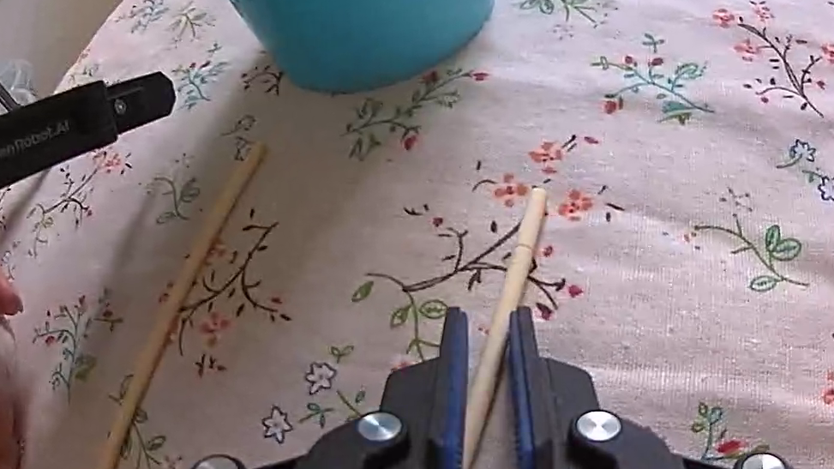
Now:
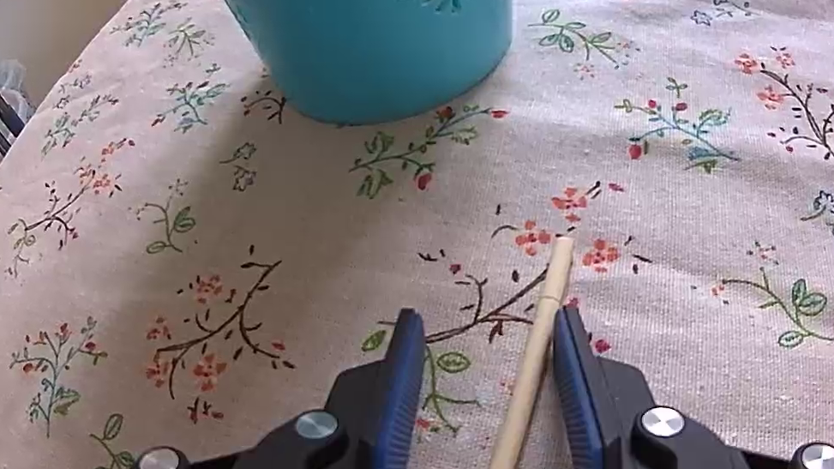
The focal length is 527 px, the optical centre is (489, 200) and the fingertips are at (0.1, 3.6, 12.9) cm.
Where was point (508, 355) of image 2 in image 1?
[485, 301]
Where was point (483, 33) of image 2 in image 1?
out of view
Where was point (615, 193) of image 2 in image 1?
[590, 146]
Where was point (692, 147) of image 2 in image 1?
[665, 101]
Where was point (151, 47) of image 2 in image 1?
[155, 32]
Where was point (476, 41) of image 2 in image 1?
[456, 8]
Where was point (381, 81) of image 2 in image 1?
[368, 51]
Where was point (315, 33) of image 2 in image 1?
[301, 9]
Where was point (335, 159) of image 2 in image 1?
[328, 126]
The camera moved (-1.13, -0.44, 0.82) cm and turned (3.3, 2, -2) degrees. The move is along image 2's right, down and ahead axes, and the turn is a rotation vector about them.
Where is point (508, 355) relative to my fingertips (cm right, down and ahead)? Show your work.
Match in image 1: (485, 301)
Lens distortion: small
Corrected for the turn = (485, 301) rotated by (-3.3, -2, 2) degrees = (462, 332)
Shift in x = 462 − 508 = -46 px
Pixels from centre = 462 − 489 = -27 px
Depth = (focal length × move right − pixels from centre × move ahead) ÷ shift = (527 × (-1.13) − (-27) × 0.82) ÷ (-46) = (-595.51 − (-22.14)) ÷ (-46) = -573.37 ÷ (-46) = 12.5 cm
Right of the camera = (x − centre x) × depth ÷ focal length = (508 − 489) × 12.5 ÷ 527 = 0.5 cm
Down from the camera = (y − centre y) × depth ÷ focal length = (355 − 200) × 12.5 ÷ 527 = 3.7 cm
From the fingertips = (right, down, depth) − fingertips = (0.5, 3.7, 12.5) − (0.1, 3.6, 12.9) = (0.4, 0.1, -0.4) cm
Between the fingers? yes
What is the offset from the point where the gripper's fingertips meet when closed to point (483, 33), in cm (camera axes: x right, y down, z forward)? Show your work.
Match in image 1: out of view, so can't triangulate
Depth by eye ≈ 17.5 cm
Right of the camera ≈ -0.2 cm
Down from the camera ≈ -5.8 cm
From the fingertips = (right, down, depth) − fingertips = (-0.2, -5.8, 17.5) − (0.1, 3.6, 12.9) = (-0.3, -9.4, 4.6) cm
Between the fingers? no
